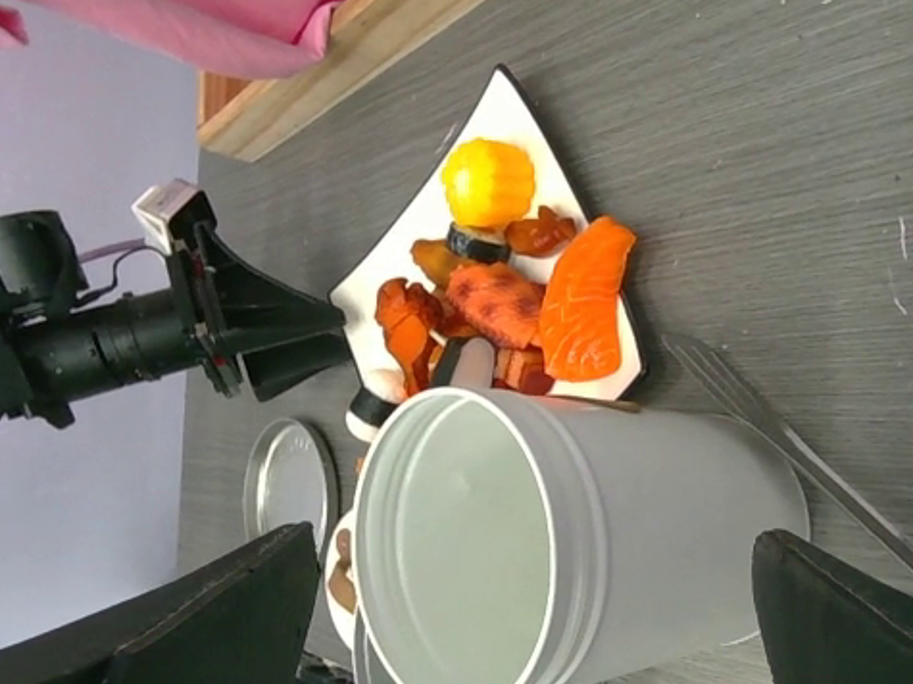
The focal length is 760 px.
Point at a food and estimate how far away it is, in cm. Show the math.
Position in the image: (581, 342)
Edge pixels: (574, 382), (594, 222)
Span in pixels = sqrt((594 - 574)**2 + (382 - 222)**2) = 161 px
True span ~ 7.7 cm
Depth = focal length * true span / span in pixels = 760 * 7.7 / 161 = 36.3 cm
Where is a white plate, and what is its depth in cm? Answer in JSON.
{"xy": [504, 118], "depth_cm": 42.1}
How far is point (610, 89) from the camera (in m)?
0.40
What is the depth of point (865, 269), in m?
0.30
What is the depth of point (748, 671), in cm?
33.0
